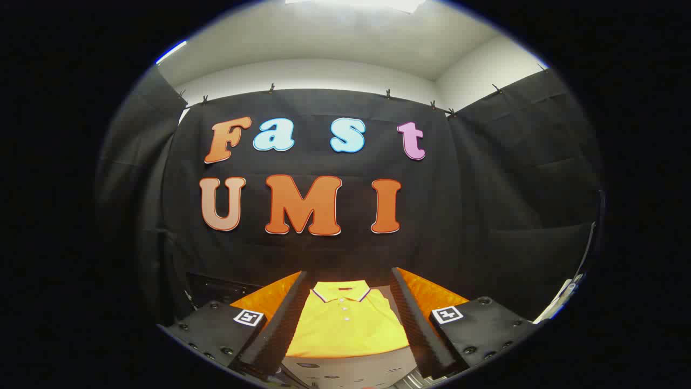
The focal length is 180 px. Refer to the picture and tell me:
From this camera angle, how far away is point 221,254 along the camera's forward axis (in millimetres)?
758

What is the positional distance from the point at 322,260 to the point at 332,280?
5.66 inches

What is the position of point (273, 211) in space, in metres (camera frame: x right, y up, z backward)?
(-0.380, -0.057, -0.825)

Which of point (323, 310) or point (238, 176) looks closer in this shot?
point (323, 310)

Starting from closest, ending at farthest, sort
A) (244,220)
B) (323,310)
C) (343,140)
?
(323,310) < (244,220) < (343,140)

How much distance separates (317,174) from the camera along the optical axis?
90.1cm

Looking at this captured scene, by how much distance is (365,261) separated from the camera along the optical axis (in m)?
0.895

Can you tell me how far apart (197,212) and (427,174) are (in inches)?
56.63

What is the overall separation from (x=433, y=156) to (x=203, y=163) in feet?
4.918

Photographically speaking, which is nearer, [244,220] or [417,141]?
[244,220]

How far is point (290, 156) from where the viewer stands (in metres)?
0.891

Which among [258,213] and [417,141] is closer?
[258,213]

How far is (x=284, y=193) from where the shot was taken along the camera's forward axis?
0.846 metres

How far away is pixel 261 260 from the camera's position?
0.791m

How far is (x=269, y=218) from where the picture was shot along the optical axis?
0.817 metres

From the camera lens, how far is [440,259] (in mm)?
994

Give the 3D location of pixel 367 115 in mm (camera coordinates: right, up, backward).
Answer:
(115, 645, -1026)

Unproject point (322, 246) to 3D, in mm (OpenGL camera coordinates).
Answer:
(-139, -259, -855)

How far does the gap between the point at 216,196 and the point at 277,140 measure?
506mm

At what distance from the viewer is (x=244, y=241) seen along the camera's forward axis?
783mm

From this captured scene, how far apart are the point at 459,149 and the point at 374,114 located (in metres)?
0.690

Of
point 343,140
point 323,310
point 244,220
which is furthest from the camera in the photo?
point 343,140

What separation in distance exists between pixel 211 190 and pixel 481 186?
166.6 centimetres
